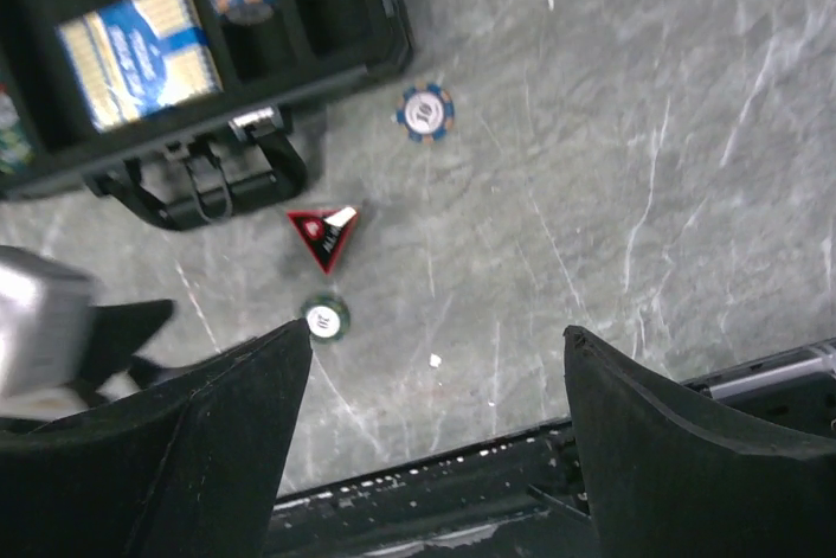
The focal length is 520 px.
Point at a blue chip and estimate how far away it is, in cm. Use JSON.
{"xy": [423, 114], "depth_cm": 35.9}
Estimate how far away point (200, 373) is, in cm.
10.2
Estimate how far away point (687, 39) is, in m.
0.327
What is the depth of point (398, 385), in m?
0.406
